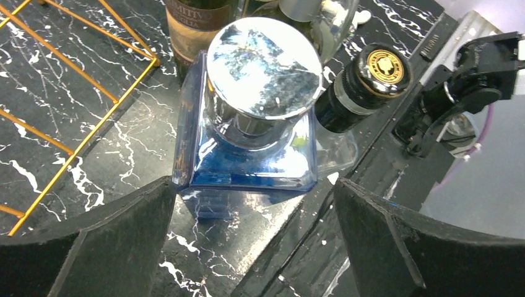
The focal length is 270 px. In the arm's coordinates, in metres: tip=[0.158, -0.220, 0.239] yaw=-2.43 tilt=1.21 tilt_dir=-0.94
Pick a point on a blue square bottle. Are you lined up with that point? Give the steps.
Blue square bottle: pixel (247, 148)
Going straight down, the gripper lands at: (253, 182)
Offset right in the picture: about -0.013 m
Offset up in the picture: about 0.000 m
Picture right, in the arm's axes = (cos(yaw), sin(yaw)) = (cos(-2.43), sin(-2.43)) = (-0.757, -0.653)
Picture up, in the arm's axes = (-sin(yaw), cos(yaw)) = (0.653, -0.757)
Move = offset right * picture right + offset up * picture up = -0.013 * (-0.757, -0.653) + 0.000 * (0.653, -0.757) = (0.010, 0.008) m
Goal = tip + move = (0.158, -0.220) + (0.010, 0.008) = (0.168, -0.212) m
Distance to move = sqrt(0.010^2 + 0.008^2) = 0.013 m
Lined up (within 0.02 m)? 0.013 < 0.02, so yes
